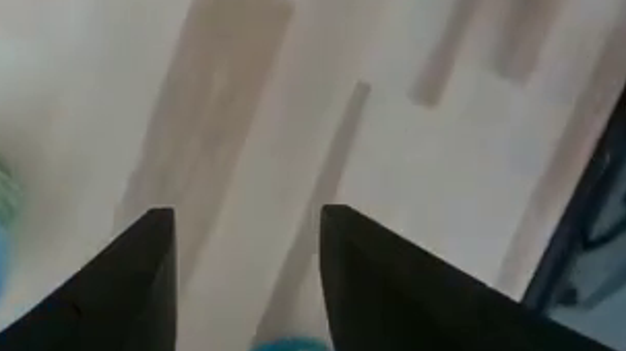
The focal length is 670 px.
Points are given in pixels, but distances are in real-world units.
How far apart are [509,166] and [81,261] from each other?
0.749 feet

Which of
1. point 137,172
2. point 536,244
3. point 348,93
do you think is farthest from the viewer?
point 536,244

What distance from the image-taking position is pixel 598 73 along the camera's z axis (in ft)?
1.235

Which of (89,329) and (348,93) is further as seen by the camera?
(348,93)

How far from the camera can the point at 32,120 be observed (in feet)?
0.953

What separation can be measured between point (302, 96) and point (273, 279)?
0.099 metres

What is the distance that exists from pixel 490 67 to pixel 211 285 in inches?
7.08

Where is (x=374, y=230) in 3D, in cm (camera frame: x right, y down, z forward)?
(0.8, 0.8, 10.0)

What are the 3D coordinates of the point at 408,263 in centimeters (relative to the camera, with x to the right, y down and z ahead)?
(1.1, 1.1, 8.8)

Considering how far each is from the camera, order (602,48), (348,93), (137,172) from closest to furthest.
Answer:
(137,172)
(348,93)
(602,48)

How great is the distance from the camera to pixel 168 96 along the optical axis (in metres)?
0.307

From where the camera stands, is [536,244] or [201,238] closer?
[201,238]

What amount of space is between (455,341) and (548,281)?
0.361 meters

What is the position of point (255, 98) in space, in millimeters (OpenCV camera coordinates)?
(-29, -37, 321)

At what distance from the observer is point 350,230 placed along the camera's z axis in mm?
99

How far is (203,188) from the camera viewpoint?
1.078 ft

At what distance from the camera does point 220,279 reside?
1.142 ft

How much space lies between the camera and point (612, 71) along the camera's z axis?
37.9 cm

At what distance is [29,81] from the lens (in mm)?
284

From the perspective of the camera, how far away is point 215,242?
0.340m

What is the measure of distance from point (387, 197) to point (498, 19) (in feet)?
0.342
